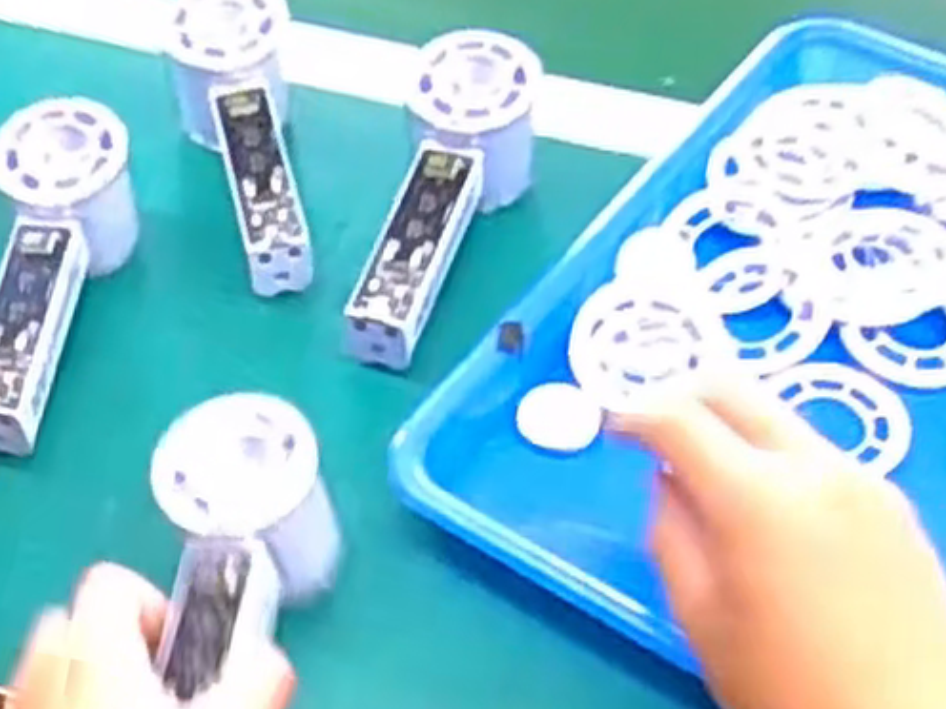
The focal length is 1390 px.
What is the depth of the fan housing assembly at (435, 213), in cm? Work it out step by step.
Edges: (499, 31), (400, 372)
Real span: about 14.8 cm
Span in pixels = sqrt((499 - 400)^2 + (372 - 31)^2) = 355 px
Distance = focal length * real span / span in pixels = 1390 * 14.8 / 355 = 57.9 cm
